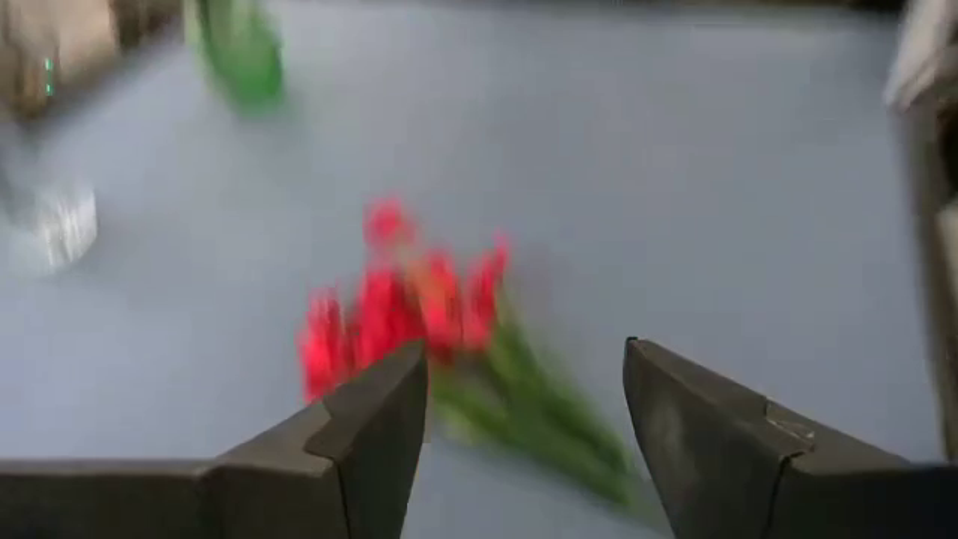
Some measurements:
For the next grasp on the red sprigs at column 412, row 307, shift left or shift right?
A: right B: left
B

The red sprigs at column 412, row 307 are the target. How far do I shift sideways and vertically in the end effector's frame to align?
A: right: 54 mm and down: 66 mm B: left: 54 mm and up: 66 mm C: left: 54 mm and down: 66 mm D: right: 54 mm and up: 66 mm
C

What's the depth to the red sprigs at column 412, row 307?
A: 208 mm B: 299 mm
B

